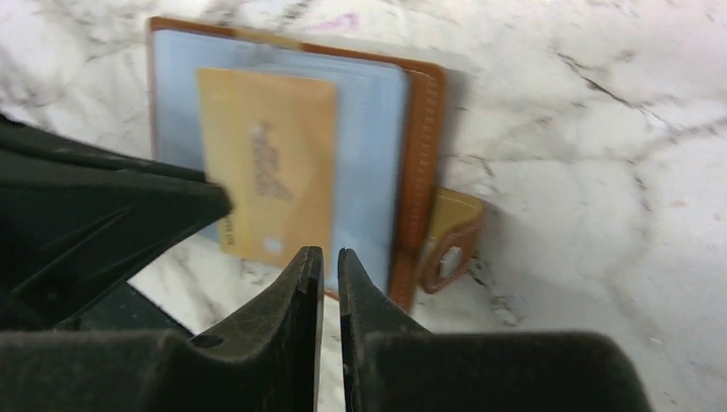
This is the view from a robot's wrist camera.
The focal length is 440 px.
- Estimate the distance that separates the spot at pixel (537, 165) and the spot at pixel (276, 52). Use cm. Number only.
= 10.4
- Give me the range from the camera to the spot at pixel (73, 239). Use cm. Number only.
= 15.4
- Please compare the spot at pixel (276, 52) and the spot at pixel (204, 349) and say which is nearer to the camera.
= spot at pixel (204, 349)
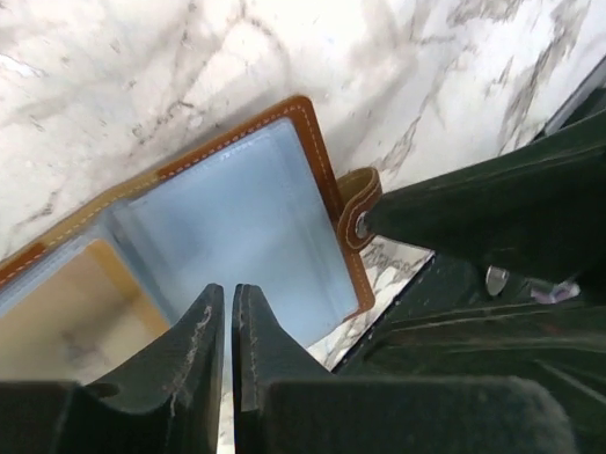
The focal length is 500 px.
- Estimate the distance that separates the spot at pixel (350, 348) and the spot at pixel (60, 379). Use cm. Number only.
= 15.9
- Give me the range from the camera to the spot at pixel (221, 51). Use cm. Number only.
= 17.9
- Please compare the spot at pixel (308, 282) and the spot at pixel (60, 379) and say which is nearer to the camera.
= spot at pixel (60, 379)
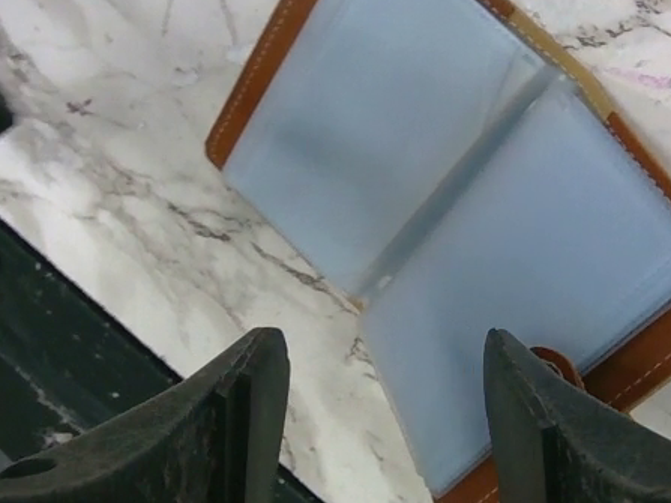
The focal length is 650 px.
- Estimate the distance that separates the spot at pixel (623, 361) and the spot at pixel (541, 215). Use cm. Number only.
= 4.2
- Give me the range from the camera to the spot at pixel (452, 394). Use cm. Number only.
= 17.2
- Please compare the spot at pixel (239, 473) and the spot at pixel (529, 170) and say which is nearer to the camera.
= spot at pixel (239, 473)
